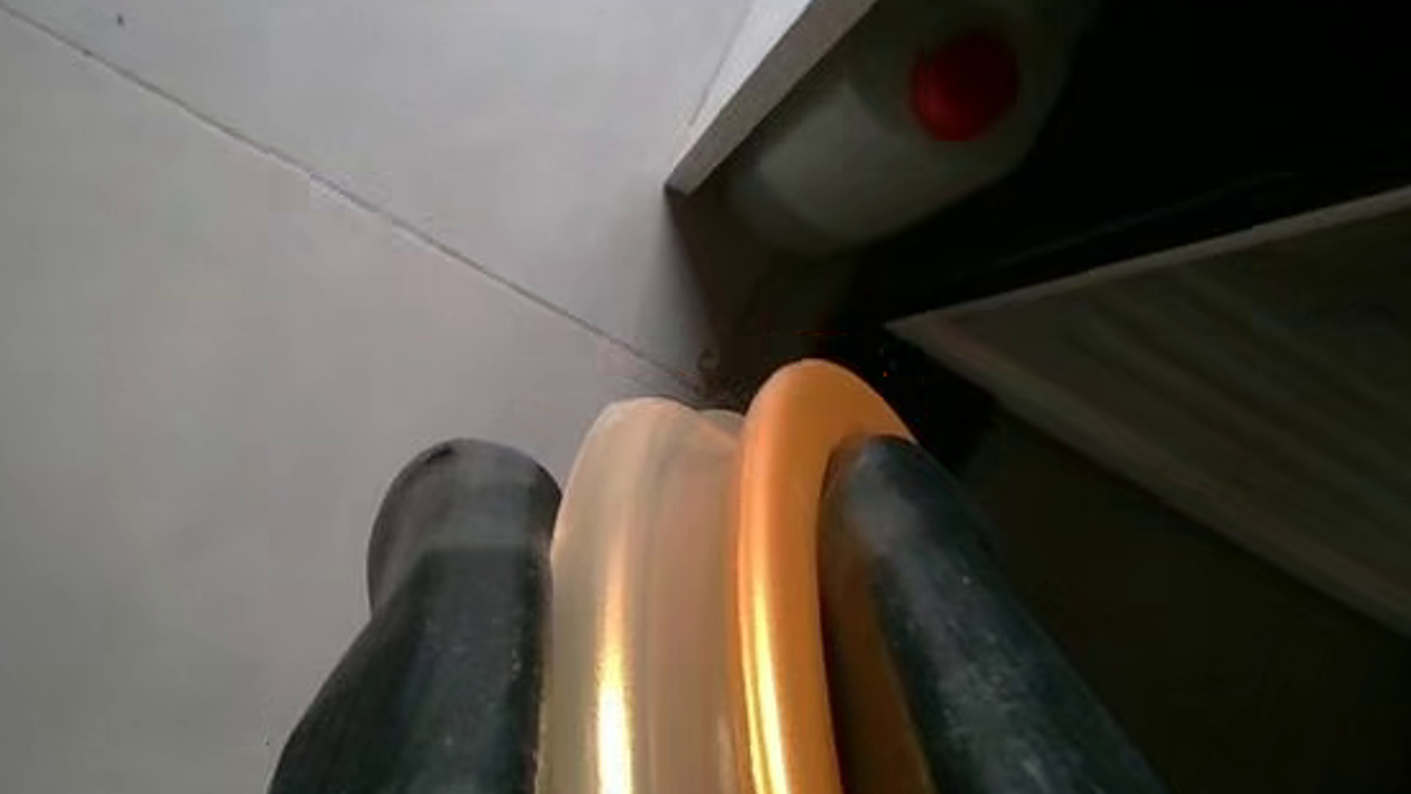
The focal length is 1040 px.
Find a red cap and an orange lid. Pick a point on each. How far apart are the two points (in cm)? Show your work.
Red cap: pixel (918, 101), depth ~ 42.4 cm
Orange lid: pixel (792, 715), depth ~ 6.7 cm
Gap in the image plane ~ 20.0 cm
Depth gap = 42.4 - 6.7 = 35.7 cm
Total distance = sqrt(gap in the image plane**2 + depth gap**2) = sqrt(20.0**2 + 35.7**2) = 40.9 cm
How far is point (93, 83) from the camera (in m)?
0.61
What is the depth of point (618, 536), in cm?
7.9
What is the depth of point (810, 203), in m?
0.56
